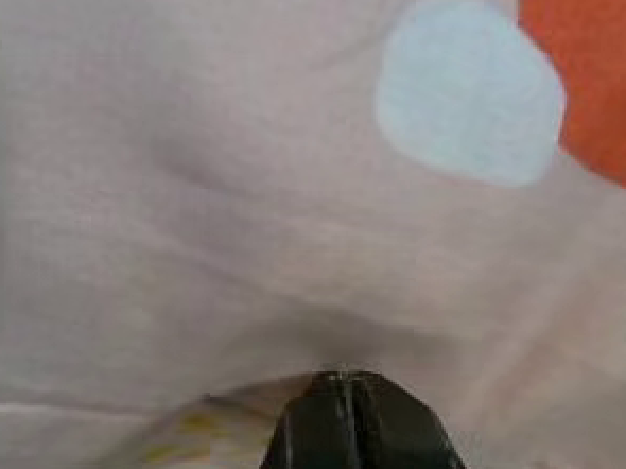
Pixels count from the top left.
**Question:** Looking at this photo, what's the depth of point (601, 372), in mm?
**Answer:** 112

**Question:** What's the depth of point (387, 20) in this frame, in mm?
**Answer:** 87

**Question:** How far from the camera would you say point (380, 213) is, in mm?
**Answer:** 90

**Question:** Which is farther out, point (310, 196) or point (459, 370)?
**Answer:** point (459, 370)

**Question:** Estimate the distance from the camera to point (13, 446). Answer in mm.
**Answer:** 90

**Question:** How far does the camera sit from point (71, 96), in mm?
**Answer:** 76

